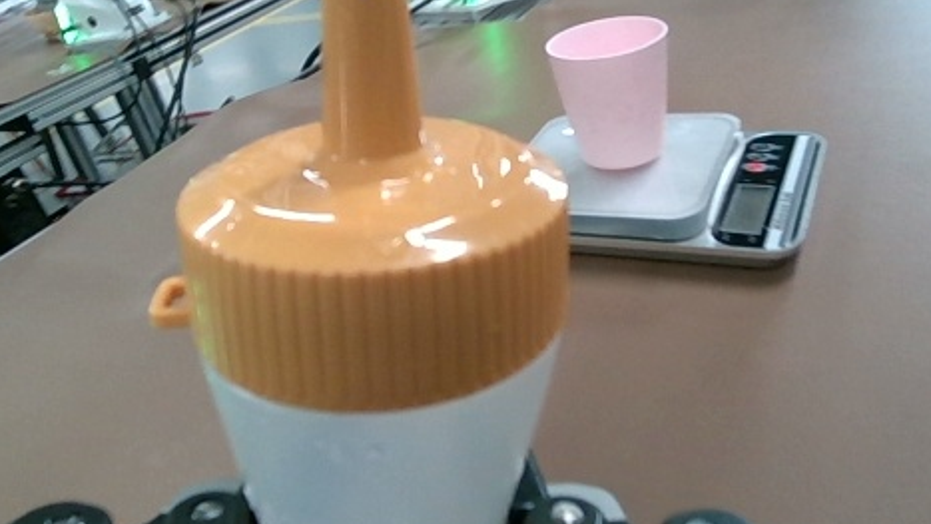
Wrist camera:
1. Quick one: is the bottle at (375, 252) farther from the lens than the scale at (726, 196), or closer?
closer
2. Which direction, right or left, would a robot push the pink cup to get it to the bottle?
left
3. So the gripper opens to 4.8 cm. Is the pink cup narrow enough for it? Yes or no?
no
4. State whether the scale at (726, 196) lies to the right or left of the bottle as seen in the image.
right
